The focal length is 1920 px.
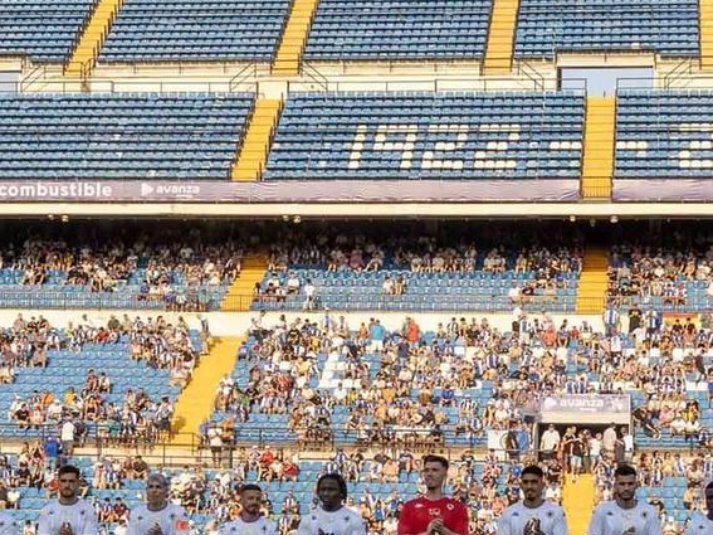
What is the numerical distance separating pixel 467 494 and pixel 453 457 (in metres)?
2.86

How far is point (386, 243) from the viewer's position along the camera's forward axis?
55.3 metres

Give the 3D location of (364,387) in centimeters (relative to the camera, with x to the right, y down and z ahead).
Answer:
(19, 293, 4699)

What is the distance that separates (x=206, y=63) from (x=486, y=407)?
20.3 m

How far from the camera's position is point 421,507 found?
15656 millimetres

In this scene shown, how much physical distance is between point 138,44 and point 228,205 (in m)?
11.5

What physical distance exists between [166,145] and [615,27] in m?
15.6

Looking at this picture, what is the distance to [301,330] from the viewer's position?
50.1 meters

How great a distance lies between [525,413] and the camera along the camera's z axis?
147 feet

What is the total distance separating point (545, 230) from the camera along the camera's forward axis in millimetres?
55389

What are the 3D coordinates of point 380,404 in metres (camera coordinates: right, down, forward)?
(0.58, 3.28, 45.77)

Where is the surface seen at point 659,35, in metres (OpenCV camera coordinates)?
(9.65, -7.35, 61.21)

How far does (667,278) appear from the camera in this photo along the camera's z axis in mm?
52107

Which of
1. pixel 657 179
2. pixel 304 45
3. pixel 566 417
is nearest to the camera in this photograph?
pixel 566 417

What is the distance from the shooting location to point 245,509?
16.2 m

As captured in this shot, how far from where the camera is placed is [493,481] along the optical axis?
136 ft

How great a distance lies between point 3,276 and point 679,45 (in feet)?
73.1

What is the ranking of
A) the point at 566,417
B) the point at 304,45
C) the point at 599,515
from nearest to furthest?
the point at 599,515, the point at 566,417, the point at 304,45

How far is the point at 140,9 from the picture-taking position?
65.8 metres

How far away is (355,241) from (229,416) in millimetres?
10983

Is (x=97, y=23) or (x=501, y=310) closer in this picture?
(x=501, y=310)

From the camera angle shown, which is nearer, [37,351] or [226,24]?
[37,351]

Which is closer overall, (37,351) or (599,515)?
(599,515)
